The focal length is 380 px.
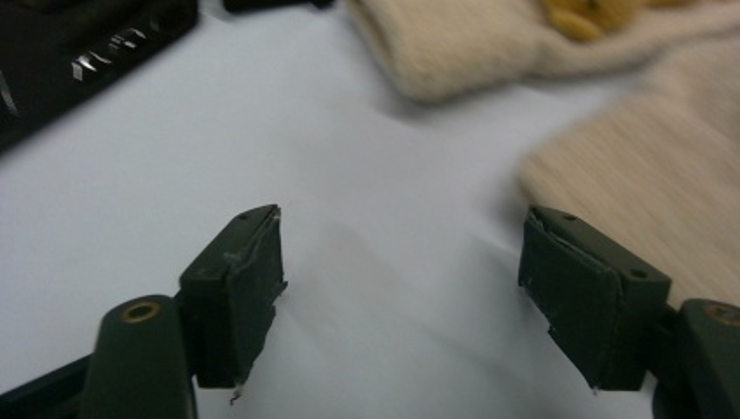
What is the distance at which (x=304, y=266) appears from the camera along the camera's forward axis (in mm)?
119

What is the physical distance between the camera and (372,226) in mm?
124

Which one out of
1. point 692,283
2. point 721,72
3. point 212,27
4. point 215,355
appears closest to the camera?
point 215,355

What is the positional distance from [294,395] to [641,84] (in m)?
0.14

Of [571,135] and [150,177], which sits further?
[150,177]

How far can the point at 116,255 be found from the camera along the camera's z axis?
4.87 inches

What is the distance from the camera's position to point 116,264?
0.401 feet

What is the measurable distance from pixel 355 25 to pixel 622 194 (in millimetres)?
125

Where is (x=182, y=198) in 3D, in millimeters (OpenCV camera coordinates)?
(-65, -4, 133)

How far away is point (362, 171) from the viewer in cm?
13.3

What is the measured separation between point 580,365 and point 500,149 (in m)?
0.08

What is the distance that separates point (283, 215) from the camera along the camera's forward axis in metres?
0.13

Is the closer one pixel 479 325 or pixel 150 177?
pixel 479 325

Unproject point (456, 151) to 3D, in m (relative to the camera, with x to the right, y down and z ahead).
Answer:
(0.031, -0.021, 0.135)

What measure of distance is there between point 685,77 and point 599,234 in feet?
0.27

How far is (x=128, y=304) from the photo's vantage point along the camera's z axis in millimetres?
65

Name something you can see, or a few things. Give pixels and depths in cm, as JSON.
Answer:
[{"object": "black glove", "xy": [79, 44], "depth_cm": 16.7}]

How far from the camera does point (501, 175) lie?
13.0cm
